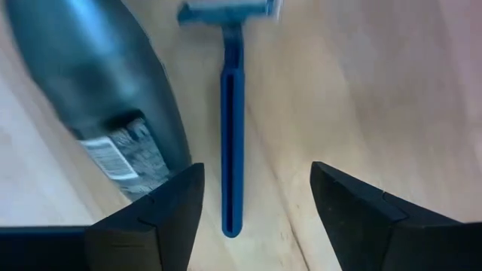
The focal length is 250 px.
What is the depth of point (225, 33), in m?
0.110
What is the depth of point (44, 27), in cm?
7.8
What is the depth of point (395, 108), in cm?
11.3
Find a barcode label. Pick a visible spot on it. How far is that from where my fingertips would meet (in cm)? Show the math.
Where the fingertips would meet: at (264, 176), depth ≈ 10.9 cm
Barcode label: at (106, 155), depth ≈ 9.8 cm
Ahead = object depth - fingertip depth = 9.8 - 10.9 = -1.1 cm
Right of the fingertips ≈ -6.4 cm
Down from the fingertips ≈ -1.0 cm
Total distance = √(ahead² + right² + down²) = √((-1.1)² + (-6.4)² + (-1.0)²) = 6.6 cm
